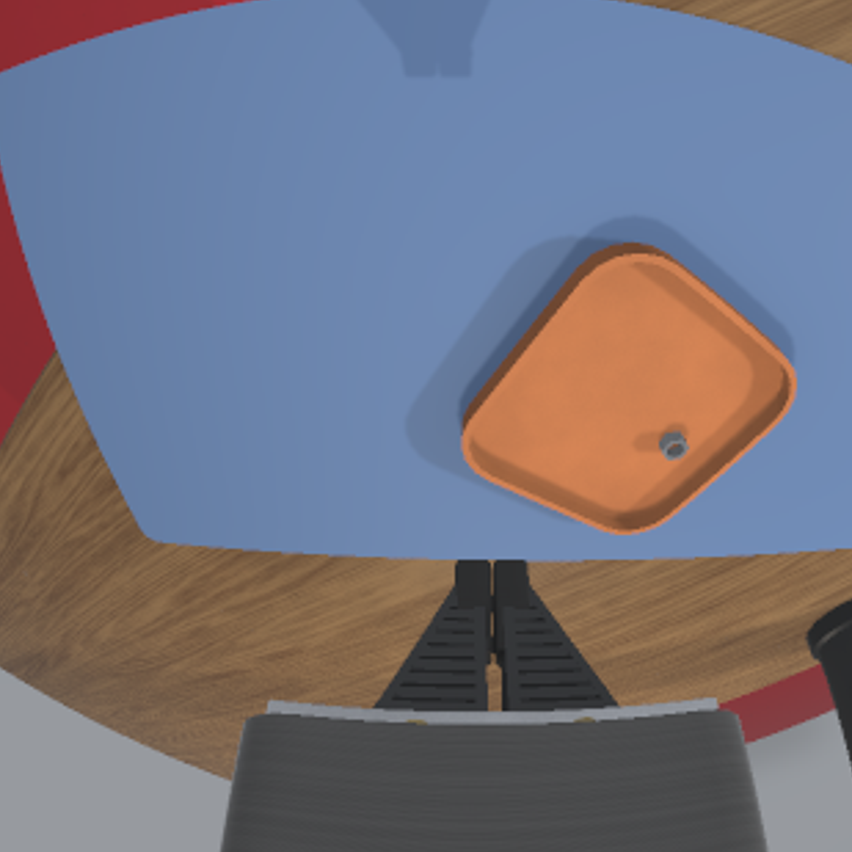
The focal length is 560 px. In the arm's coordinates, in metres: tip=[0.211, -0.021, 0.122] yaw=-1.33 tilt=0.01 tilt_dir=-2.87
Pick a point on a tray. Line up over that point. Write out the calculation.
Tray: pixel (627, 392)
Where the gripper would land: (481, 345)
Offset right in the image: about 0.068 m
Offset up in the image: about -0.021 m
Image right, in the arm's axes = (cos(yaw), sin(yaw)) = (cos(-1.33), sin(-1.33)) = (0.238, -0.971)
Image up, in the arm's axes = (-sin(yaw), cos(yaw)) = (0.971, 0.238)
Move = offset right * image right + offset up * image up = 0.068 * (0.238, -0.971) + (-0.021) * (0.971, 0.238) = (-0.004, -0.071) m
Target = tip + move = (0.211, -0.021) + (-0.004, -0.071) = (0.207, -0.092) m
Distance to move = sqrt((-0.004)^2 + (-0.071)^2) = 0.071 m
Lined up already (within 0.02 m)? 0.071 >= 0.02, so no
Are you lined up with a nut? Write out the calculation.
Nut: pixel (674, 450)
Where the gripper would land: (481, 345)
Offset right in the image: about 0.100 m
Offset up in the image: about -0.053 m
Image right, in the arm's axes = (cos(yaw), sin(yaw)) = (cos(-1.33), sin(-1.33)) = (0.238, -0.971)
Image up, in the arm's axes = (-sin(yaw), cos(yaw)) = (0.971, 0.238)
Move = offset right * image right + offset up * image up = 0.100 * (0.238, -0.971) + (-0.053) * (0.971, 0.238) = (-0.028, -0.110) m
Target = tip + move = (0.211, -0.021) + (-0.028, -0.110) = (0.183, -0.131) m
Distance to move = sqrt((-0.028)^2 + (-0.110)^2) = 0.114 m
Lined up (within 0.02 m)? 0.114 >= 0.02, so no
